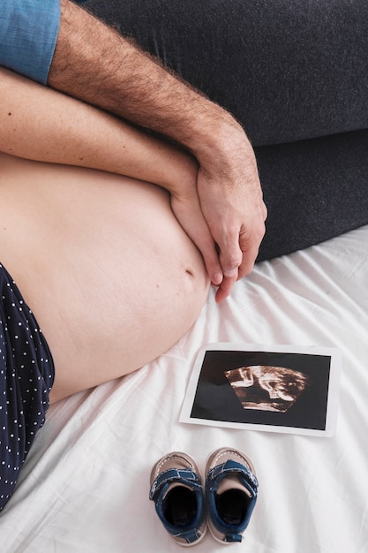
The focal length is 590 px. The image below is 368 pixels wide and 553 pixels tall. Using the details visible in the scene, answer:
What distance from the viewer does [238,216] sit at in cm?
107

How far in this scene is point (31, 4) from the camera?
90cm

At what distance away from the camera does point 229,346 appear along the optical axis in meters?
1.07

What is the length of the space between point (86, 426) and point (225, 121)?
1.90 feet

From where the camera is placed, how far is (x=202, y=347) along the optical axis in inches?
42.6

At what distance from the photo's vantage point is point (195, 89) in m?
1.13

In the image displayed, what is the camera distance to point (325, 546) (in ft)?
2.34

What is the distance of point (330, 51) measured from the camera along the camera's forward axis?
1171 millimetres

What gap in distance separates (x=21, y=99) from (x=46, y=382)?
0.44 meters

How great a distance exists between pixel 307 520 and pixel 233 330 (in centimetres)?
42

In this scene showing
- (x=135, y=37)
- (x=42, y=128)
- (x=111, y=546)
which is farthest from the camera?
(x=135, y=37)

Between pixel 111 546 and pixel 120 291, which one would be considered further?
pixel 120 291

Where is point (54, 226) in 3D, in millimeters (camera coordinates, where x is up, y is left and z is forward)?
(79, 205, 934)

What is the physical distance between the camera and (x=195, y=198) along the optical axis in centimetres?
108

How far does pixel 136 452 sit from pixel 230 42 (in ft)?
2.51

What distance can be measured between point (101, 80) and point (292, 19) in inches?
16.8

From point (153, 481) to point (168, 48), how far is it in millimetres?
777

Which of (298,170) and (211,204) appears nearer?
(211,204)

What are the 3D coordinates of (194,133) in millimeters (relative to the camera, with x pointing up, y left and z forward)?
(251, -19, 1040)

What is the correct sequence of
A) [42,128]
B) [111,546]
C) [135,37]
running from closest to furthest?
[111,546] → [42,128] → [135,37]

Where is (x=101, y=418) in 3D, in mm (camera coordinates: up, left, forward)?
(-228, 134, 953)

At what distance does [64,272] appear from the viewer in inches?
35.8

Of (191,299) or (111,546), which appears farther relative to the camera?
(191,299)
